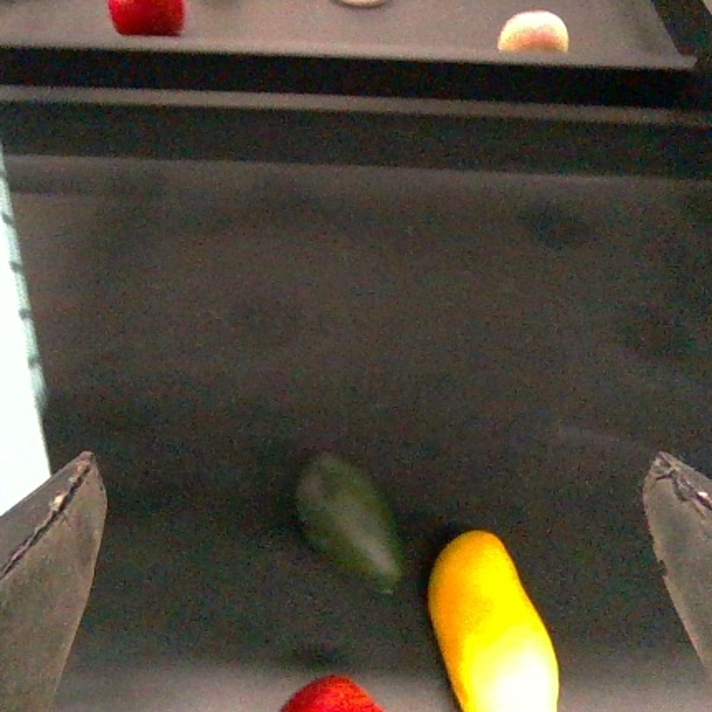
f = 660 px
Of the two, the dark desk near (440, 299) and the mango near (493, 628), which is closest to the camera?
mango
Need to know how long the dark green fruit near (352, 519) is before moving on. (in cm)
8.5
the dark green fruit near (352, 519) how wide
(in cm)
5.3
